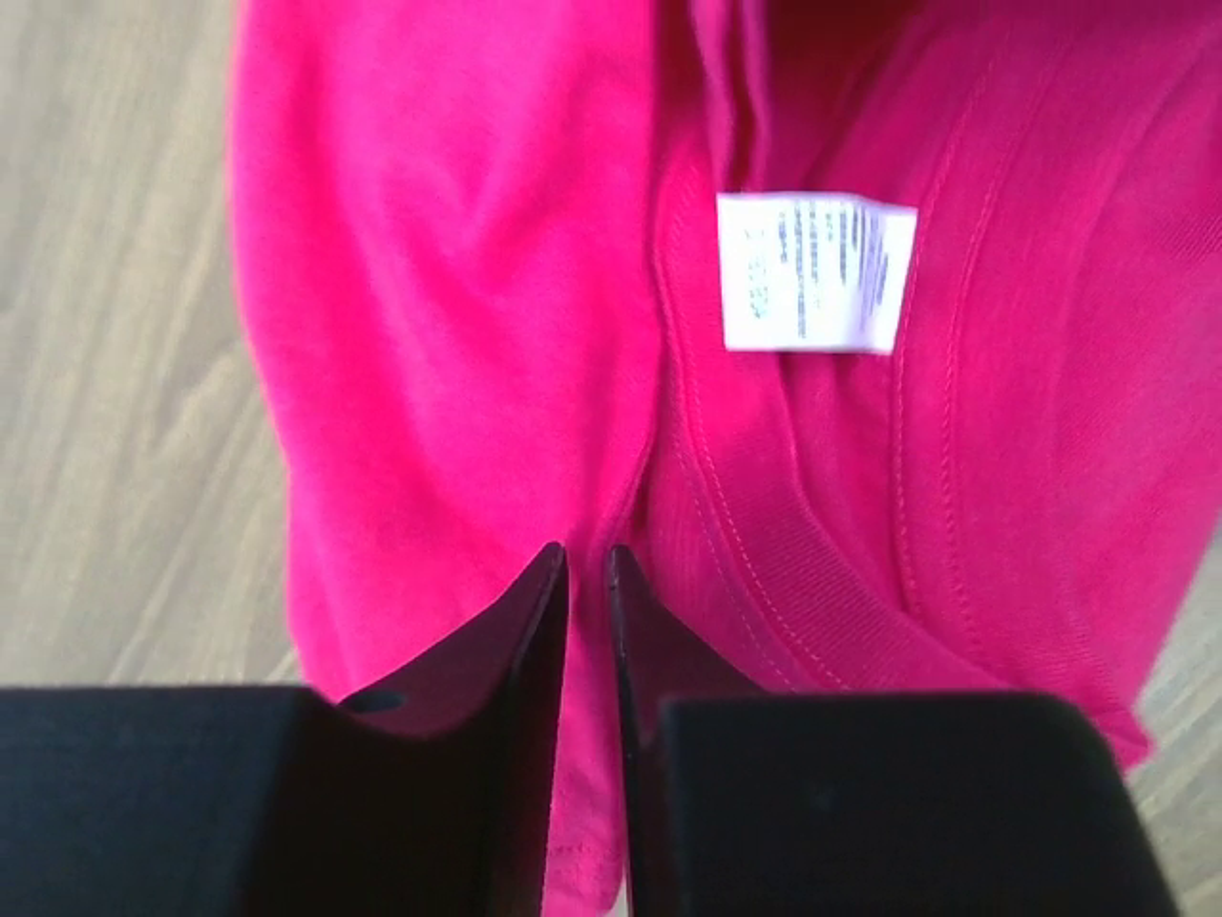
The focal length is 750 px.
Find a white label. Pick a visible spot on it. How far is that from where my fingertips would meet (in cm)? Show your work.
Where the fingertips would meet: pixel (584, 562), depth ≈ 14.9 cm
White label: pixel (816, 274), depth ≈ 11.9 cm
Forward = object depth - fingertip depth = 11.9 - 14.9 = -3.0 cm
Right of the fingertips ≈ 3.8 cm
Down from the fingertips ≈ -5.0 cm
Straight-line distance = √(forward² + right² + down²) = √((-3.0)² + 3.8² + (-5.0)²) = 7.0 cm
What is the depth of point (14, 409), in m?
0.285
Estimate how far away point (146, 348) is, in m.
0.251
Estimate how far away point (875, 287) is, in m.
0.126
